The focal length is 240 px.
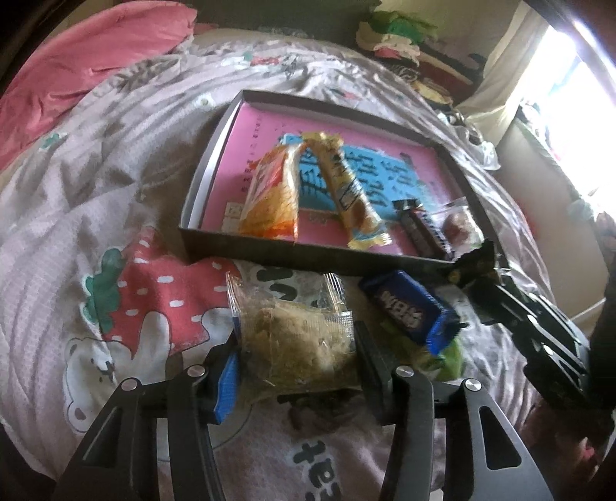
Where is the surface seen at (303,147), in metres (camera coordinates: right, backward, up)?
(0.000, -0.175, 0.093)

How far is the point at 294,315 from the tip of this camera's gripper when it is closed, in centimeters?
4.1

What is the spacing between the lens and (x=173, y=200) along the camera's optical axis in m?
0.154

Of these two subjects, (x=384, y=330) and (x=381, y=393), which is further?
(x=384, y=330)

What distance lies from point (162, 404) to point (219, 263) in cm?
9.1

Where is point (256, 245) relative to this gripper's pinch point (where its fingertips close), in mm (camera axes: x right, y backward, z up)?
(-26, -1, 45)

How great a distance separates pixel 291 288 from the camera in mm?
145

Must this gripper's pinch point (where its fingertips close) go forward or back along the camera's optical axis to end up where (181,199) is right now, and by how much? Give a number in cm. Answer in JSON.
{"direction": "forward", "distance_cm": 2.5}

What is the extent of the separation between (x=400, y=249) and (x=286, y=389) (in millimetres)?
150

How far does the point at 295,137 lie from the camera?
238 millimetres

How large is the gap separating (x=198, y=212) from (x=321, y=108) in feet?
0.723

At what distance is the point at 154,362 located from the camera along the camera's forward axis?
10.3 cm

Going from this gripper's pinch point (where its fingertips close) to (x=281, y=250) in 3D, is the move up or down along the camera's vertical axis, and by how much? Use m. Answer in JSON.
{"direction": "up", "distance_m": 0.042}

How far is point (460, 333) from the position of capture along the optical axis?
169 mm

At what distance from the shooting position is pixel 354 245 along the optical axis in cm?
16.6

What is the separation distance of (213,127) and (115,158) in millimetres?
105

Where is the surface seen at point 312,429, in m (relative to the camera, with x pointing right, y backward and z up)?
(0.006, -0.116, -0.098)

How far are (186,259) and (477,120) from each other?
1.869 m

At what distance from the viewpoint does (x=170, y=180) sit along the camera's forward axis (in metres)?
0.162

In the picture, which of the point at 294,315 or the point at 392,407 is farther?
the point at 294,315

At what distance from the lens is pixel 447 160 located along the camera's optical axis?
282 mm

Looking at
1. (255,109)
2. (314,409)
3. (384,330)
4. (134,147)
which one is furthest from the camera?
(255,109)

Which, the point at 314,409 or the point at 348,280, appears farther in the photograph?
the point at 348,280

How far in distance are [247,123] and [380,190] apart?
0.164 metres

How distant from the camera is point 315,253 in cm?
13.8

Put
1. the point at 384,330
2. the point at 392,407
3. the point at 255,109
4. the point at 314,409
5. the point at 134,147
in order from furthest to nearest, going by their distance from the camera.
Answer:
the point at 255,109 > the point at 134,147 > the point at 384,330 > the point at 314,409 > the point at 392,407

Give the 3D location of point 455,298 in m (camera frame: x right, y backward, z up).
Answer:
(0.141, -0.186, -0.032)
